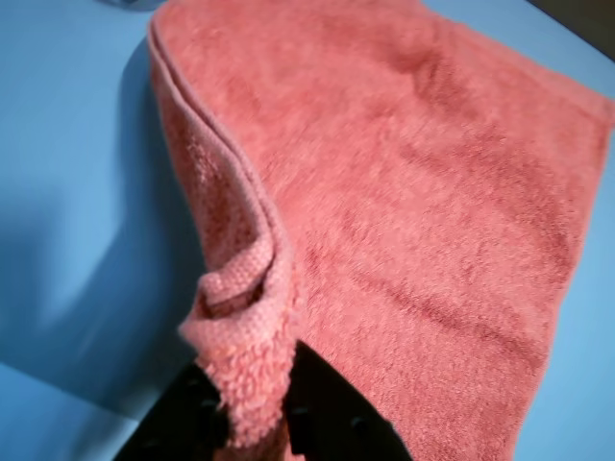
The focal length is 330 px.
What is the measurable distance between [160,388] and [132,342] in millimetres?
35

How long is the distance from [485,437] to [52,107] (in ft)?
1.206

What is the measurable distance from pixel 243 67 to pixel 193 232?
0.114 meters

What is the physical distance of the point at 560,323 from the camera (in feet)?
0.812

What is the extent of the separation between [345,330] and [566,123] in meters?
0.230

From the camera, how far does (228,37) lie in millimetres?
221

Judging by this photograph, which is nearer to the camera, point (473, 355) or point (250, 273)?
point (250, 273)

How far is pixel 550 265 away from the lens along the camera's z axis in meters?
0.245

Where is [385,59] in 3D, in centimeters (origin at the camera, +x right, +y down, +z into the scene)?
(7.3, -13.3, 23.1)

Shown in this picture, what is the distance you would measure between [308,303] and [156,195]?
12.4cm

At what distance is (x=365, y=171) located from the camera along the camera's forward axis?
0.231m

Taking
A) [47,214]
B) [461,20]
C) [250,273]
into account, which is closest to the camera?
[250,273]

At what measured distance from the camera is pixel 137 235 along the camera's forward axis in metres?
0.216

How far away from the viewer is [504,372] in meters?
0.240

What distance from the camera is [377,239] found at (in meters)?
0.230

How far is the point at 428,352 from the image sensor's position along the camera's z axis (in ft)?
0.771

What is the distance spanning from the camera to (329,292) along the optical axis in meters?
0.226

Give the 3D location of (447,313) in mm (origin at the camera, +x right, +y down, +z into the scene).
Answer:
(117, 43, 235)

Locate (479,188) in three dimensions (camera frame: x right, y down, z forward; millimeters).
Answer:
(143, -46, 239)

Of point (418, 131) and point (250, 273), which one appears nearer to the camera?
point (250, 273)

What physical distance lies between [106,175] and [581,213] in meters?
0.337

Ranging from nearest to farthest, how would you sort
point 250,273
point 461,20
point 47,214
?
point 250,273
point 47,214
point 461,20
